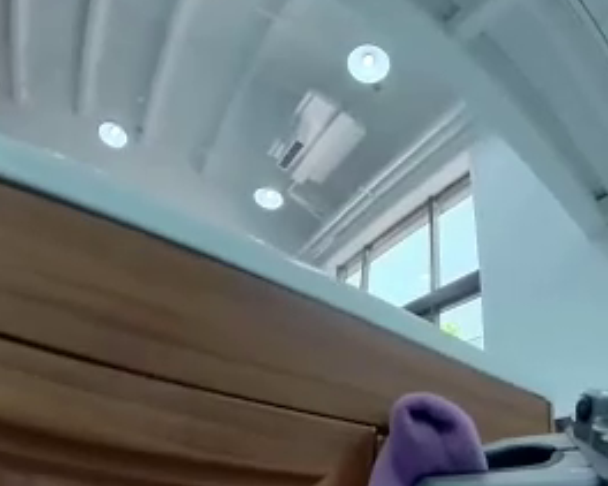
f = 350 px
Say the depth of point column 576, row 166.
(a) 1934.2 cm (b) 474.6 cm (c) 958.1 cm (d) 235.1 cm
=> d
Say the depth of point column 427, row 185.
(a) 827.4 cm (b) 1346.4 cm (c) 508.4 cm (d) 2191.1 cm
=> c
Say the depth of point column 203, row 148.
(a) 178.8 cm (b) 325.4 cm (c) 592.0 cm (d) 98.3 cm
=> c
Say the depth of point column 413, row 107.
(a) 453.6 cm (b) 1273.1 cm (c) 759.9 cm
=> a
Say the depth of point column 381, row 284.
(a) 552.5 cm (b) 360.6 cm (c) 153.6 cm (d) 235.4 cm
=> a
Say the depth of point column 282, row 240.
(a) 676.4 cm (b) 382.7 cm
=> a
